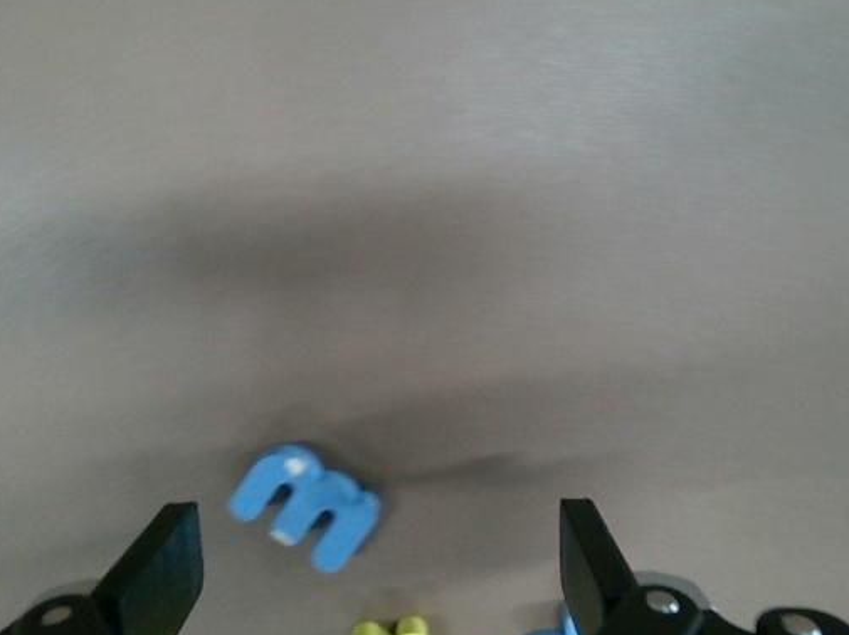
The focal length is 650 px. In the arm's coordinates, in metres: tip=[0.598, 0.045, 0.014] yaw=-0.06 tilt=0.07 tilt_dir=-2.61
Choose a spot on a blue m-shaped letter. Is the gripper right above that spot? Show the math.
Blue m-shaped letter: pixel (303, 504)
Going straight down, the gripper lands at: (387, 478)
Error right in the image ≈ -0.023 m
Error up in the image ≈ -0.004 m
Image right, in the arm's axes = (cos(yaw), sin(yaw)) = (cos(-0.06), sin(-0.06)) = (0.998, -0.060)
Image up, in the arm's axes = (-sin(yaw), cos(yaw)) = (0.060, 0.998)
Move = error right × image right + error up × image up = -0.023 × (0.998, -0.060) + (-0.004) × (0.060, 0.998) = (-0.023, -0.003) m
Goal = tip + move = (0.598, 0.045) + (-0.023, -0.003) = (0.575, 0.042) m
Length of the move = √((-0.023)² + (-0.003)²) = 0.023 m
Lined up (within 0.02 m)? 0.023 ≥ 0.02, so no
